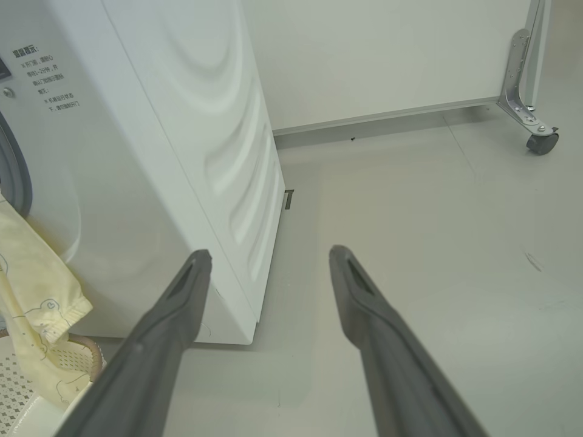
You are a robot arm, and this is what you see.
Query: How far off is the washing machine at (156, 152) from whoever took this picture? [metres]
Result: 0.292
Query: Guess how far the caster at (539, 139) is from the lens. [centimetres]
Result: 77.7
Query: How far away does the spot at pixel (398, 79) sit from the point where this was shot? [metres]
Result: 0.877
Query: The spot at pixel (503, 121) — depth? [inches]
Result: 37.6
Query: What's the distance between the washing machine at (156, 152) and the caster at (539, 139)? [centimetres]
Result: 89.8
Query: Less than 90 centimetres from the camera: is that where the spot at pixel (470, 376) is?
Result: yes
